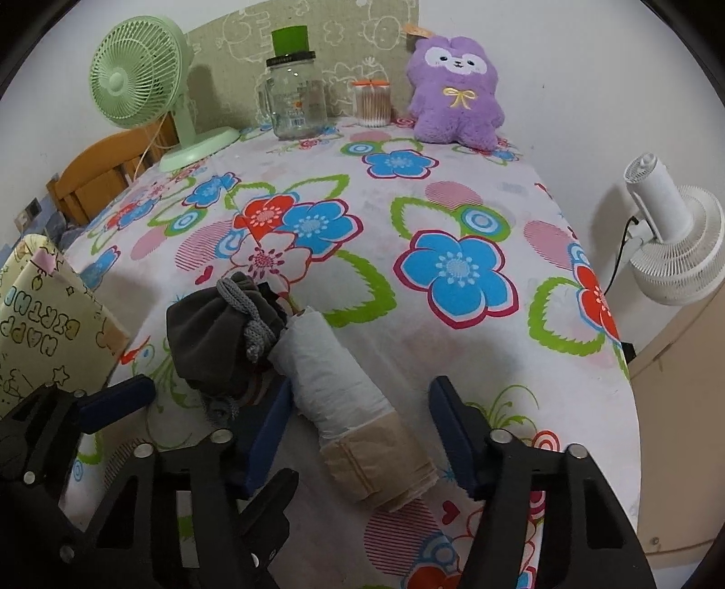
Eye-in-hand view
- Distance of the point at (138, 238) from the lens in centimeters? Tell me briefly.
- The depth is 23.2 cm.
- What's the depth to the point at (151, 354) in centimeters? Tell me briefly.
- The point at (151, 354) sits about 14.1 cm away.
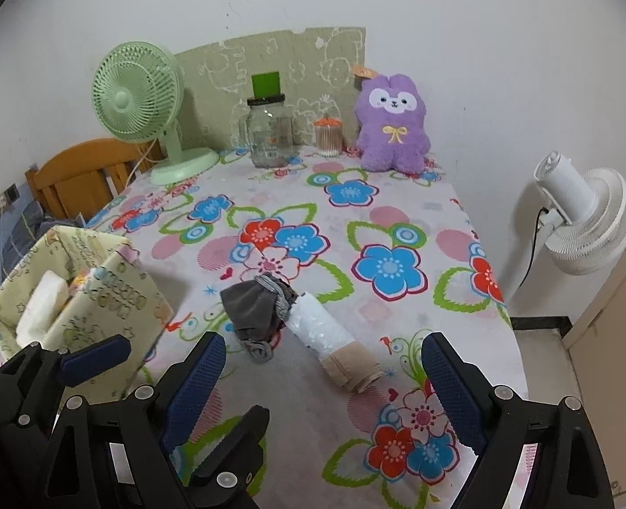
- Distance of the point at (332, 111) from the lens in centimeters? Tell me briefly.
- The depth is 55.2 cm.
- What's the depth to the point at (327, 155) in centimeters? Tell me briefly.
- The point at (327, 155) sits about 54.2 cm away.
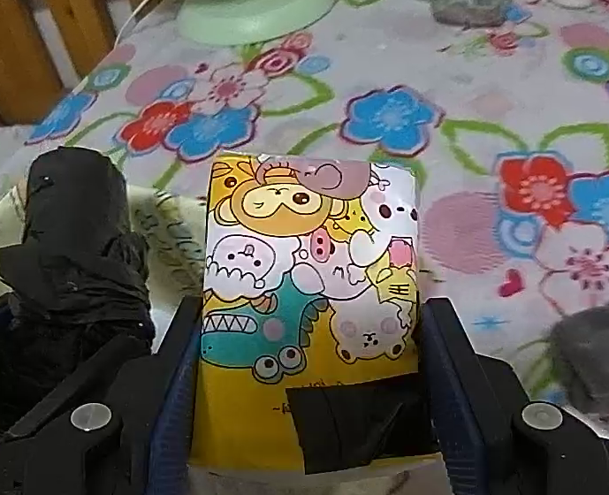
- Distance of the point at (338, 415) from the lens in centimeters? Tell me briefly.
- The depth is 10.4 cm.
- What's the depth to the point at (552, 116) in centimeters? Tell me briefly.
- The point at (552, 116) sits about 36.2 cm away.
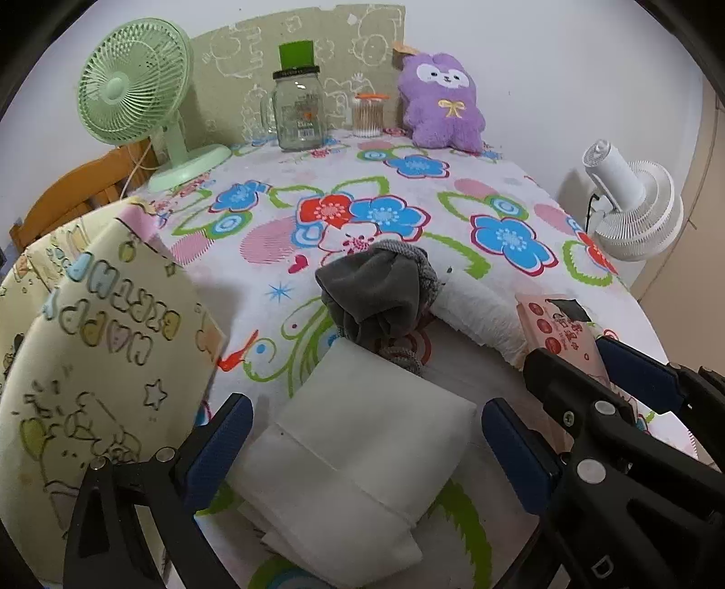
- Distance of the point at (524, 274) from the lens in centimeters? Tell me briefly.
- The depth is 18.1 cm.
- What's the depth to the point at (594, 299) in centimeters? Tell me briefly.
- The point at (594, 299) sits about 16.5 cm away.
